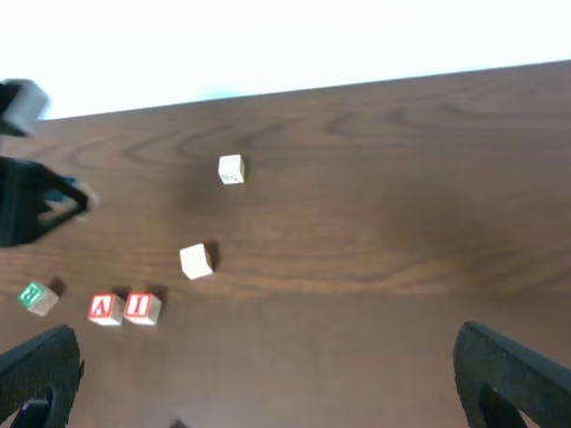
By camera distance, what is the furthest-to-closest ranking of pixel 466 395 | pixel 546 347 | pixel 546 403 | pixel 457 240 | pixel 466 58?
pixel 466 58 > pixel 457 240 > pixel 546 347 > pixel 466 395 > pixel 546 403

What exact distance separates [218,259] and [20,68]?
19.05 inches

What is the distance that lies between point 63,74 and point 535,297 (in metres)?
0.746

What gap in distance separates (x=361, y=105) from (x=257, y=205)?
23.0 cm

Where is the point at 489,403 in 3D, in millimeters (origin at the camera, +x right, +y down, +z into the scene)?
(42, 39, 81)

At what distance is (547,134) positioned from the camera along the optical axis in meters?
0.527

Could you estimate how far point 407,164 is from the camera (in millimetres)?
534

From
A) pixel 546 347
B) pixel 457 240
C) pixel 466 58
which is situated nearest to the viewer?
pixel 546 347

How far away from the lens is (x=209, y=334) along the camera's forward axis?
451 millimetres

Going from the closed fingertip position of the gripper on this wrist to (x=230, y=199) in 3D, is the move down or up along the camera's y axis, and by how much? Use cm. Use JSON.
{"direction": "up", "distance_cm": 5.6}

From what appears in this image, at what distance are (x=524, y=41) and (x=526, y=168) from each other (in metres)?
0.204

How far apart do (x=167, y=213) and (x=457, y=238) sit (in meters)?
0.384

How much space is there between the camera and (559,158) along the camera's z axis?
507mm

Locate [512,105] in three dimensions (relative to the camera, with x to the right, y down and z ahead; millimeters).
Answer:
(319, -154, 562)

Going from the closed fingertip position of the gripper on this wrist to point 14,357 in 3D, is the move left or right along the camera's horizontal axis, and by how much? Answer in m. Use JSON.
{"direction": "left", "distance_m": 0.048}

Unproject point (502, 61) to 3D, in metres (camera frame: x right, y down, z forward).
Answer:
(0.326, -0.231, 0.598)

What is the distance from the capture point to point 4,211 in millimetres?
267

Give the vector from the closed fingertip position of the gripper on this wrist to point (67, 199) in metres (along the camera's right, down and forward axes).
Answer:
(-0.191, -0.048, 0.241)

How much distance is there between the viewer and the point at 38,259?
54.0 centimetres

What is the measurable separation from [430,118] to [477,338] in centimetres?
53.9

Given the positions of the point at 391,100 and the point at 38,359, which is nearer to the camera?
the point at 38,359

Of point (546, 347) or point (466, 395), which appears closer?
point (466, 395)

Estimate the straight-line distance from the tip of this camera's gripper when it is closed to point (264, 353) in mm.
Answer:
359

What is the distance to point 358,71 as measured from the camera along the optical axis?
0.620m

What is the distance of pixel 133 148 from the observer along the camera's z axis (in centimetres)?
62.8

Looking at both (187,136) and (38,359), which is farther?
(187,136)

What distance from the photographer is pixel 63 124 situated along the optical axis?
0.690 metres
